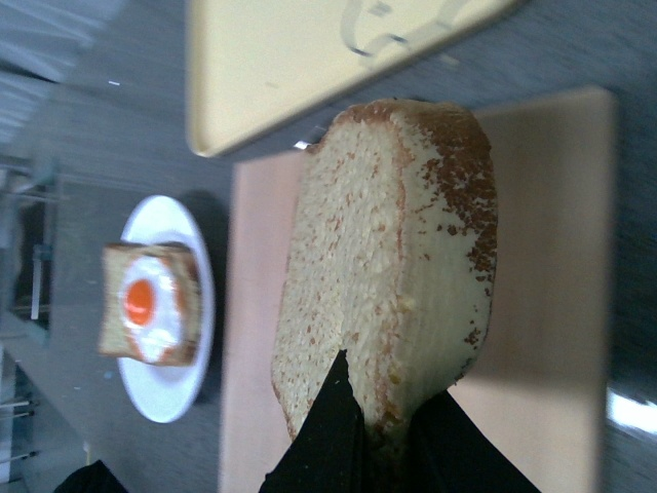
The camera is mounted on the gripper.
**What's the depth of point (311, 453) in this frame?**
It's roughly 6.2 cm from the lens.

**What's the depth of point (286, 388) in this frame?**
It's roughly 14.7 cm from the lens.

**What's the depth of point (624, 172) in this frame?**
It's roughly 14.0 cm from the lens.

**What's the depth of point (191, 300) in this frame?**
It's roughly 32.3 cm from the lens.

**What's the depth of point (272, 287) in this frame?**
It's roughly 27.1 cm from the lens.

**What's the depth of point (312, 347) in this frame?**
It's roughly 12.8 cm from the lens.

